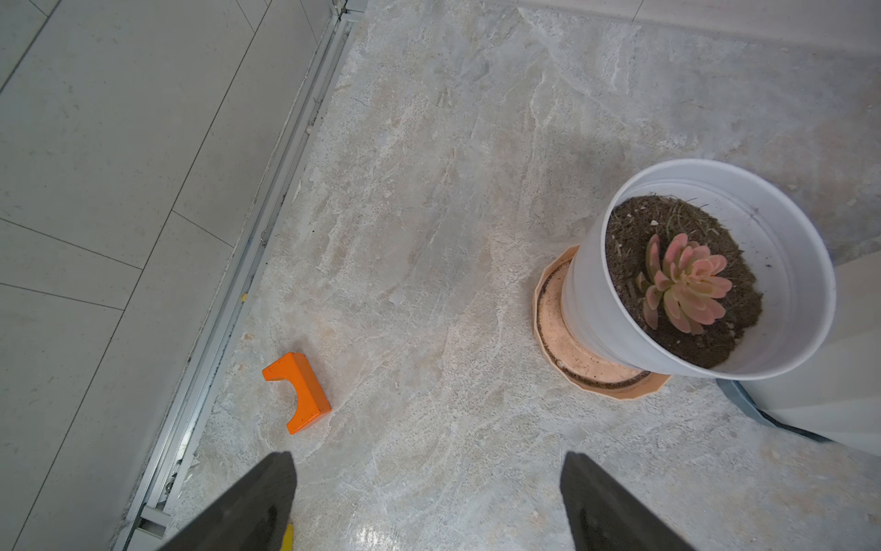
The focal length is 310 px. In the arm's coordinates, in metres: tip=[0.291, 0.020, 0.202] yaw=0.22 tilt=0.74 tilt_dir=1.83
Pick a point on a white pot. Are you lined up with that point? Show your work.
White pot: at (772, 230)
Spot straight below the gripper: (435, 408)
Error right in the image: about 0.222 m
Error up in the image: about 0.111 m
Image right, in the arm's axes = (cos(yaw), sin(yaw)) = (cos(0.22), sin(0.22)) = (0.976, 0.218)
Image up, in the arm's axes = (-sin(yaw), cos(yaw)) = (-0.218, 0.976)
Move = error right * image right + error up * image up = 0.222 * (0.976, 0.218) + 0.111 * (-0.218, 0.976) = (0.192, 0.157) m
Goal = tip + move = (0.291, 0.020) + (0.192, 0.157) = (0.483, 0.177) m
Length of the move = sqrt(0.192^2 + 0.157^2) = 0.248 m
Lined up (within 0.02 m)? 0.248 >= 0.02, so no
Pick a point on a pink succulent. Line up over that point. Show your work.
Pink succulent: at (689, 285)
Spot straight below the gripper: (435, 408)
Error right in the image: about 0.167 m
Error up in the image: about 0.078 m
Image right, in the arm's axes = (cos(yaw), sin(yaw)) = (cos(0.22), sin(0.22)) = (0.976, 0.218)
Image up, in the arm's axes = (-sin(yaw), cos(yaw)) = (-0.218, 0.976)
Move = error right * image right + error up * image up = 0.167 * (0.976, 0.218) + 0.078 * (-0.218, 0.976) = (0.146, 0.113) m
Goal = tip + move = (0.291, 0.020) + (0.146, 0.113) = (0.437, 0.133) m
Length of the move = sqrt(0.146^2 + 0.113^2) = 0.185 m
Already lined up (within 0.02 m)? 0.185 >= 0.02, so no
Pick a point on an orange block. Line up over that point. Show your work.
Orange block: at (292, 368)
Spot straight below the gripper: (435, 408)
Error right in the image: about -0.125 m
Error up in the image: about 0.034 m
Image right, in the arm's axes = (cos(yaw), sin(yaw)) = (cos(0.22), sin(0.22)) = (0.976, 0.218)
Image up, in the arm's axes = (-sin(yaw), cos(yaw)) = (-0.218, 0.976)
Move = error right * image right + error up * image up = -0.125 * (0.976, 0.218) + 0.034 * (-0.218, 0.976) = (-0.129, 0.006) m
Goal = tip + move = (0.291, 0.020) + (-0.129, 0.006) = (0.162, 0.026) m
Length of the move = sqrt((-0.129)^2 + 0.006^2) = 0.129 m
Already lined up (within 0.02 m)? 0.129 >= 0.02, so no
